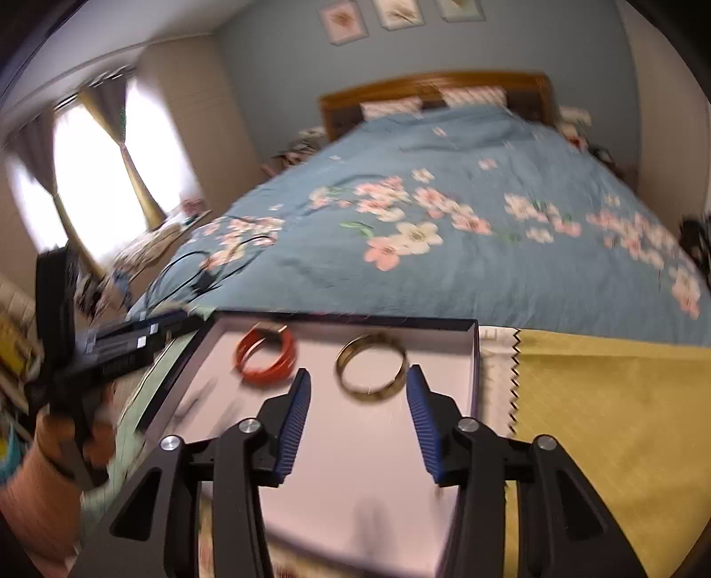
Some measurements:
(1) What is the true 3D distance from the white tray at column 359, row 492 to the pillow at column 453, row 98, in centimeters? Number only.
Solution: 201.7
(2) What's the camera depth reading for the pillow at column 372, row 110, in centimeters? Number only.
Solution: 160.7
